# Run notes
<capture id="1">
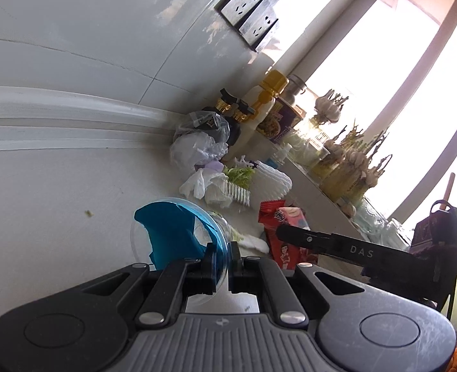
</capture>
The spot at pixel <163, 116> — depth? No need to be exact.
approx. 34 cm

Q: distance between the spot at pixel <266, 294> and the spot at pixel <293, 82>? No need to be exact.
approx. 52 cm

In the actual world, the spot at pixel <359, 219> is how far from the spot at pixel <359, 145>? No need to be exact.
approx. 16 cm

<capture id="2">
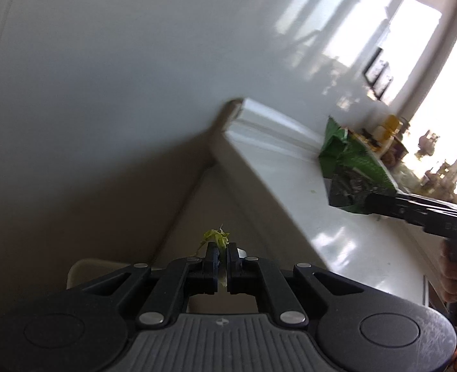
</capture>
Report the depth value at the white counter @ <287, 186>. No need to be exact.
approx. 29 cm

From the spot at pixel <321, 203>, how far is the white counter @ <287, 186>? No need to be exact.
approx. 7 cm

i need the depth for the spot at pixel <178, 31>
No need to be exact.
approx. 21 cm

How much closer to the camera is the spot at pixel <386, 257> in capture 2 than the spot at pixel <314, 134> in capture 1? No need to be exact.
18 cm

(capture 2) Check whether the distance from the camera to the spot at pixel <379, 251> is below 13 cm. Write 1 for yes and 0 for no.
0

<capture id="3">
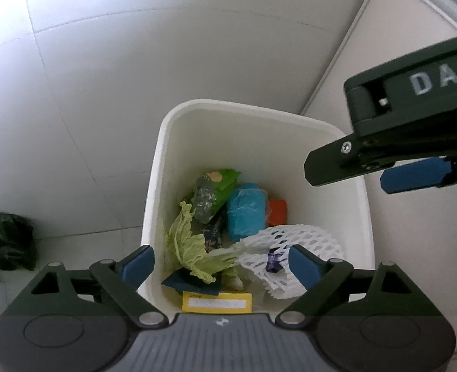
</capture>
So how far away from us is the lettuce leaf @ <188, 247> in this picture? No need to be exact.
approx. 21 cm

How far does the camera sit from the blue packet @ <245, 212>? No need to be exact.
approx. 31 cm

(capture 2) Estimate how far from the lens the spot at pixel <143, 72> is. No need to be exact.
approx. 23 cm

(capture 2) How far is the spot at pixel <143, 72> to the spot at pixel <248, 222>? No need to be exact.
approx. 21 cm

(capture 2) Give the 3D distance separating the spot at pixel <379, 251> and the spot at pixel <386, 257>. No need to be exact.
approx. 2 cm

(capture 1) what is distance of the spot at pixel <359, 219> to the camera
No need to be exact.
approx. 46 cm

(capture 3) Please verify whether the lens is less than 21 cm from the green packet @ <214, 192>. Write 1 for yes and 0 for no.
0

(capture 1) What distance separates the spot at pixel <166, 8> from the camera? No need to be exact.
approx. 20 cm

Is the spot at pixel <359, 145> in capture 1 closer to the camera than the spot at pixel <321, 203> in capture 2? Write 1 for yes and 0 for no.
0

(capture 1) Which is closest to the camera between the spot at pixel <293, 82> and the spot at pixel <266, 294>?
the spot at pixel <266, 294>

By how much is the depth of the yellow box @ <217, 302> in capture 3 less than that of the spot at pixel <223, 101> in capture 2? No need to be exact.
10 cm

